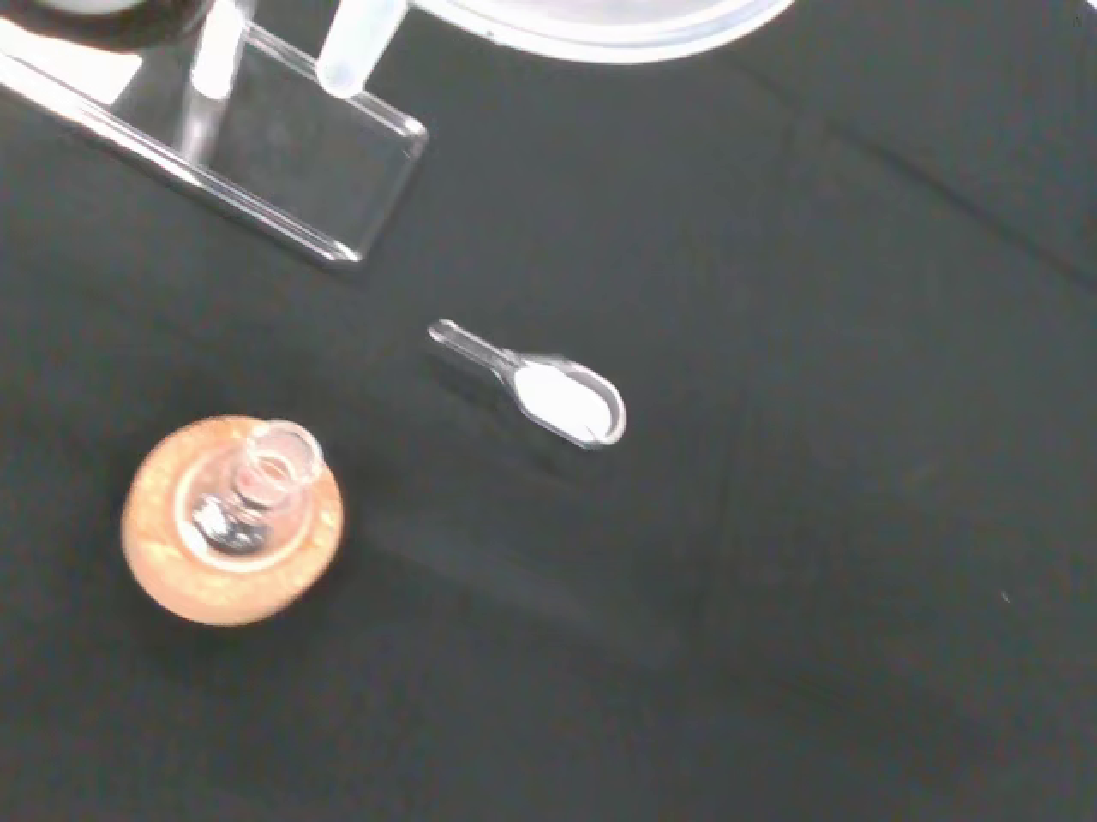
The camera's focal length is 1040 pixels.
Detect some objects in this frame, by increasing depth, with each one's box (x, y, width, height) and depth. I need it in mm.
- small glass vial: [177, 421, 147, 151], 383 mm
- round wooden stand: [122, 416, 221, 211], 386 mm
- clear plastic tray: [0, 19, 427, 245], 513 mm
- clear plastic spoon: [429, 319, 197, 131], 522 mm

